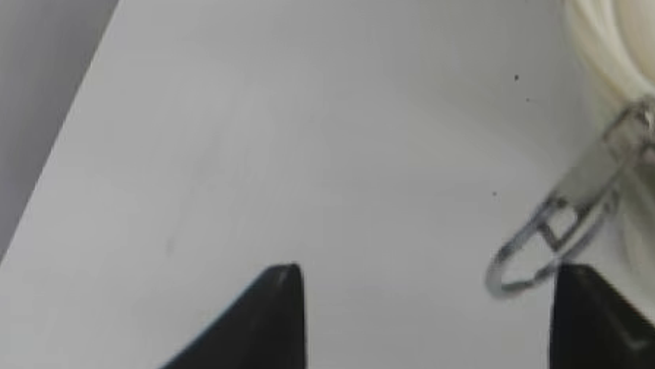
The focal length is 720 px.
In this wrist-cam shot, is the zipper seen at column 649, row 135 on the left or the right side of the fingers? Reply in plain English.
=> The lateral correction needed for the zipper seen at column 649, row 135 is to the right.
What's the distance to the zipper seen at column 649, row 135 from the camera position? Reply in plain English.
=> Seen from the camera, the zipper seen at column 649, row 135 lies at a depth of 11.2 centimeters.
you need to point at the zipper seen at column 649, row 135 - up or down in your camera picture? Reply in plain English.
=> Pointing the TCP at the zipper seen at column 649, row 135 means moving it in the image up.
